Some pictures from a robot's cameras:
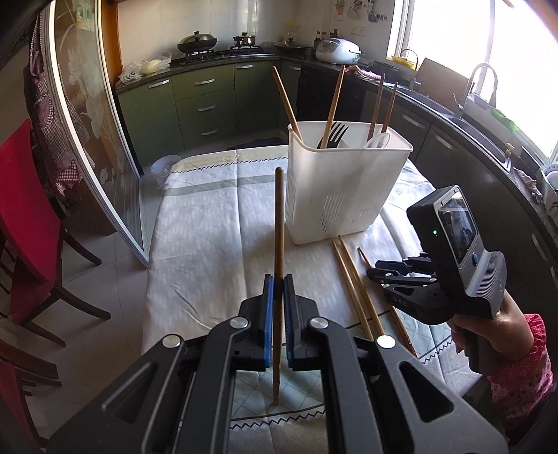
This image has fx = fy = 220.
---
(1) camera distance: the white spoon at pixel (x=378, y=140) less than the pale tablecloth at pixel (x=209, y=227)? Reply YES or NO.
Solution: YES
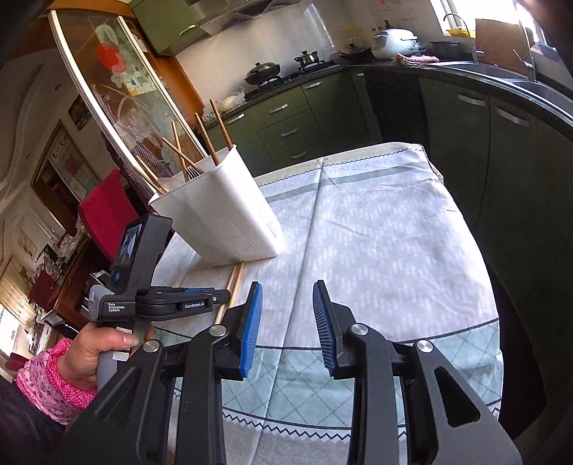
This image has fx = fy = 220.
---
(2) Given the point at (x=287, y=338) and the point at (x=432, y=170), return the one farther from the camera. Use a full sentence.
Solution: Out of the point at (x=287, y=338) and the point at (x=432, y=170), the one further from the camera is the point at (x=432, y=170).
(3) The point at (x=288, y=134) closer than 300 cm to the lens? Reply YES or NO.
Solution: YES
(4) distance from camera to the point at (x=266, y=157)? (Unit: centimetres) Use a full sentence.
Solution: The camera is separated from the point at (x=266, y=157) by 175.9 cm.
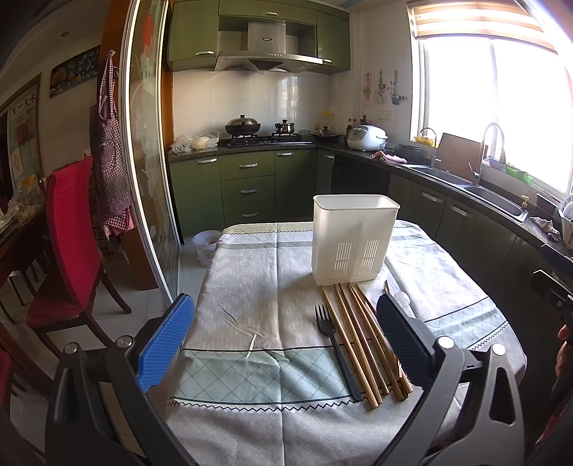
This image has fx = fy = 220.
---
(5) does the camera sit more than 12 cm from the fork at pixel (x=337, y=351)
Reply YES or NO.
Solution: YES
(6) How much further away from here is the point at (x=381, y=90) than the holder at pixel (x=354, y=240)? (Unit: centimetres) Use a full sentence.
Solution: Relative to the camera, the point at (x=381, y=90) is deeper than the holder at pixel (x=354, y=240) by 120.9 cm.
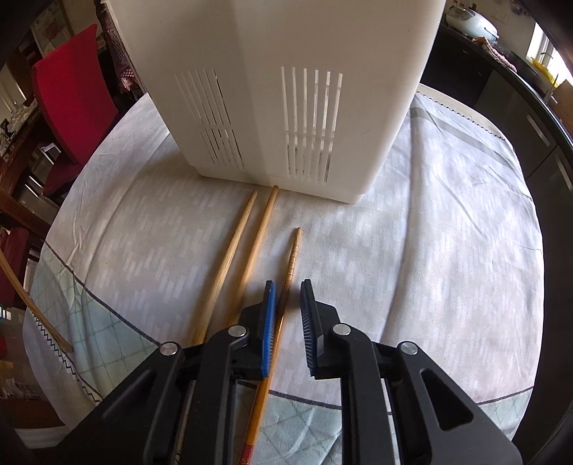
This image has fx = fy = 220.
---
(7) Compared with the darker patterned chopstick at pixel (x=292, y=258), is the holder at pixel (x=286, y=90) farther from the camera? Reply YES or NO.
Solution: NO
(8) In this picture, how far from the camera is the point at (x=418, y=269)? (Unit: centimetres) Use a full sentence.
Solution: From where the picture was taken, the point at (x=418, y=269) is about 12.7 cm away.
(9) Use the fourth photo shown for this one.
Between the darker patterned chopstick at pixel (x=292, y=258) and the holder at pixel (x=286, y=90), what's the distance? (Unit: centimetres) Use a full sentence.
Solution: In the real scene, the darker patterned chopstick at pixel (x=292, y=258) and the holder at pixel (x=286, y=90) are separated by 9.4 cm, point to point.
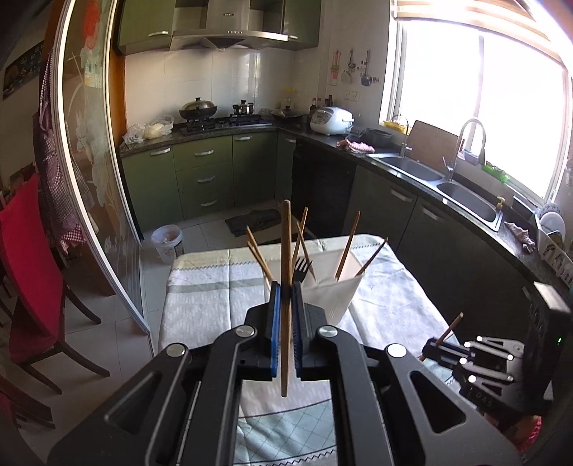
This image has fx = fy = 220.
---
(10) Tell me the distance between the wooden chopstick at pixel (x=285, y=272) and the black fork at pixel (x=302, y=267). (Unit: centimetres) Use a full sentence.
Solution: In the real scene, the wooden chopstick at pixel (x=285, y=272) and the black fork at pixel (x=302, y=267) are separated by 20.3 cm, point to point.
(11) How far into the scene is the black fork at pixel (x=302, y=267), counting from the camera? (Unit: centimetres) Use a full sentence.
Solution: The camera's distance to the black fork at pixel (x=302, y=267) comes out to 32.8 cm.
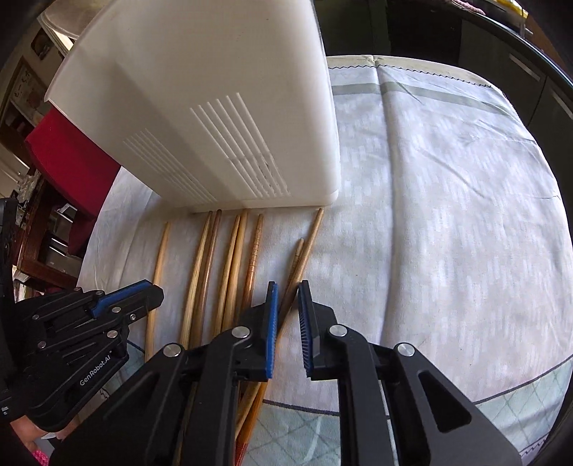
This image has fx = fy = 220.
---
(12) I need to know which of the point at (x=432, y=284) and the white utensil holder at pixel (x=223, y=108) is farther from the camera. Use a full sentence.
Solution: As for the point at (x=432, y=284) and the white utensil holder at pixel (x=223, y=108), the farther away is the point at (x=432, y=284).
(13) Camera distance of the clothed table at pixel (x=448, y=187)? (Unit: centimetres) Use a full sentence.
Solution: The depth of the clothed table at pixel (x=448, y=187) is 12.5 cm.
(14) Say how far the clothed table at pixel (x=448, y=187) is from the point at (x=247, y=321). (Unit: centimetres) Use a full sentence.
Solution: Between the clothed table at pixel (x=448, y=187) and the point at (x=247, y=321), the distance is 15.7 cm.
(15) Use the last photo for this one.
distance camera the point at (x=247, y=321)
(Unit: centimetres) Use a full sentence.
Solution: The estimated depth of the point at (x=247, y=321) from the camera is 8.3 cm.
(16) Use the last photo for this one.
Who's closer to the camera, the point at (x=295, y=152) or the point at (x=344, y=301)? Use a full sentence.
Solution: Of the two, the point at (x=295, y=152) and the point at (x=344, y=301), the one nearest the camera is the point at (x=295, y=152).
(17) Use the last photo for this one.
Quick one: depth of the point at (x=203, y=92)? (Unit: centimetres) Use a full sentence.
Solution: The distance from the camera to the point at (x=203, y=92) is 6.6 cm.
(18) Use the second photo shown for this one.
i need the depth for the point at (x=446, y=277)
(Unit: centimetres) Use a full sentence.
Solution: Measured from the camera, the point at (x=446, y=277) is 18.6 cm away.
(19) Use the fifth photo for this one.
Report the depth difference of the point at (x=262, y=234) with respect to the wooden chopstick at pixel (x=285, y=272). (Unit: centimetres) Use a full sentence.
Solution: The front-to-back separation from the wooden chopstick at pixel (x=285, y=272) back to the point at (x=262, y=234) is 165.7 cm.
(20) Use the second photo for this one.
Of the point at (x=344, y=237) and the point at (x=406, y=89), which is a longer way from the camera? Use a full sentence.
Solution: For the point at (x=344, y=237) versus the point at (x=406, y=89), the deeper object is the point at (x=406, y=89).
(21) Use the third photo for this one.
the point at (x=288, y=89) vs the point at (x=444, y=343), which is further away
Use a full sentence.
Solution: Between the point at (x=444, y=343) and the point at (x=288, y=89), the one that lies farther from the camera is the point at (x=288, y=89).
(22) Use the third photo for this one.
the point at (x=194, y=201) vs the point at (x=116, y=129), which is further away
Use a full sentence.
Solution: Between the point at (x=194, y=201) and the point at (x=116, y=129), the greater distance from the camera belongs to the point at (x=194, y=201).
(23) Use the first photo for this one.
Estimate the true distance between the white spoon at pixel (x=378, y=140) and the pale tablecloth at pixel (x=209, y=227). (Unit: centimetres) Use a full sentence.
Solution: The straight-line distance between the white spoon at pixel (x=378, y=140) and the pale tablecloth at pixel (x=209, y=227) is 27.3 cm.
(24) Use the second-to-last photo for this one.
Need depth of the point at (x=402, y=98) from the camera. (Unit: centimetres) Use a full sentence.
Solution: Relative to the camera, the point at (x=402, y=98) sits at a depth of 127.1 cm.
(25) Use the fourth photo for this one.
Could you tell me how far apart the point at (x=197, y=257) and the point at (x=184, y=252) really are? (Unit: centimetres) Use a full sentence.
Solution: As the crow flies, the point at (x=197, y=257) to the point at (x=184, y=252) is 1.1 cm.
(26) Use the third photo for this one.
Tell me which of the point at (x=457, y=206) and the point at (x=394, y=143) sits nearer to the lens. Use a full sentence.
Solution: The nearer to the camera, of the point at (x=457, y=206) and the point at (x=394, y=143), is the point at (x=457, y=206).
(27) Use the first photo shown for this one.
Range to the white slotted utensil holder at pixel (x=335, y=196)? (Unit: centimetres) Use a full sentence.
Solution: The white slotted utensil holder at pixel (x=335, y=196) is at a depth of 23.3 cm.
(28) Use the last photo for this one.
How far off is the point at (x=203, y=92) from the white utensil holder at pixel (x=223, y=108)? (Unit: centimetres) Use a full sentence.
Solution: The straight-line distance between the white utensil holder at pixel (x=223, y=108) and the point at (x=203, y=92) is 1.1 cm.
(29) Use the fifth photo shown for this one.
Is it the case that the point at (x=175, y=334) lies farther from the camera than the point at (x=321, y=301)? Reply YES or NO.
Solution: YES
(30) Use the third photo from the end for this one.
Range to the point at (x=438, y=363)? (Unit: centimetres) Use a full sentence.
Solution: Relative to the camera, the point at (x=438, y=363) sits at a depth of 10.2 cm.
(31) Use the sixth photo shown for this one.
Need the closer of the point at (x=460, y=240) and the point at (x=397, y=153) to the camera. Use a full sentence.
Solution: Of the point at (x=397, y=153) and the point at (x=460, y=240), the one nearer the lens is the point at (x=460, y=240).
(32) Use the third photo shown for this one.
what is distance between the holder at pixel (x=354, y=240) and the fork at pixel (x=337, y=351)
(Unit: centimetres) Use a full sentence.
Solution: From the holder at pixel (x=354, y=240) to the fork at pixel (x=337, y=351) it is 17.9 cm.
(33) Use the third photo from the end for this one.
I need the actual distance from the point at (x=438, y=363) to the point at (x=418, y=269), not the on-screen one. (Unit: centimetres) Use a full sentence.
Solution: Measured in 3D, the distance from the point at (x=438, y=363) to the point at (x=418, y=269) is 6.8 cm.
